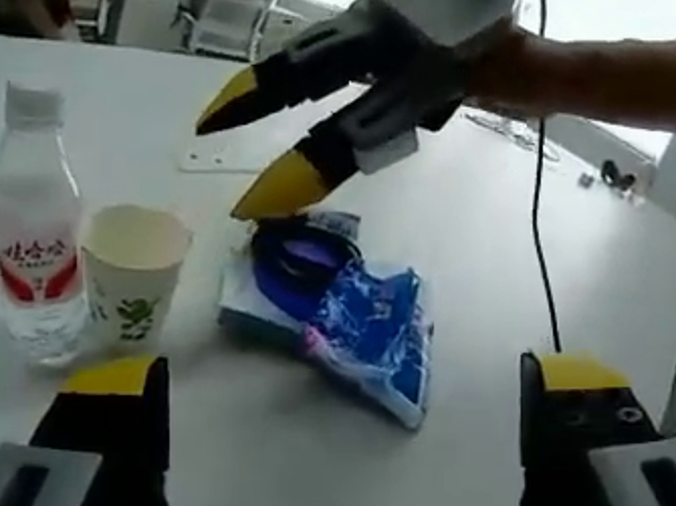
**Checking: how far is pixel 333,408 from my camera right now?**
28.8 centimetres.

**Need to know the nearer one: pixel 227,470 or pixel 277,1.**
Pixel 227,470.

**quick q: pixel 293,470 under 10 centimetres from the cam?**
No.

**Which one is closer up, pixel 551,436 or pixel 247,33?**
Pixel 551,436.

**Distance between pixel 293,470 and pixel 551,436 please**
19.9 centimetres.

